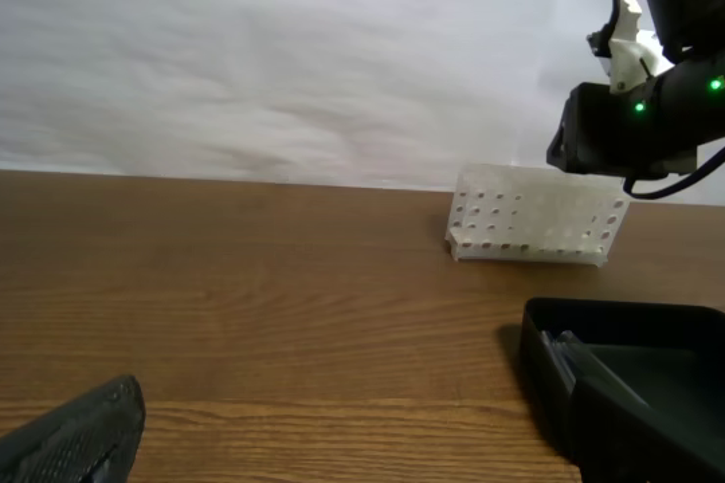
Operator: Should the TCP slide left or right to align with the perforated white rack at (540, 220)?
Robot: Pretty sure it's right.
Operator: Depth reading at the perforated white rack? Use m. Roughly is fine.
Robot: The camera is 0.47 meters from the perforated white rack.
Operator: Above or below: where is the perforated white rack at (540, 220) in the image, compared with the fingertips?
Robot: The perforated white rack at (540, 220) appears above the fingertips in the image.
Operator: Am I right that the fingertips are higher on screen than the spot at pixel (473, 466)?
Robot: Yes.
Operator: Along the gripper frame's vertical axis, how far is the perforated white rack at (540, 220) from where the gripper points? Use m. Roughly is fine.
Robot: For the arm to point straight at the perforated white rack at (540, 220), its up/down shift in the end effector's frame is 0.12 meters down.
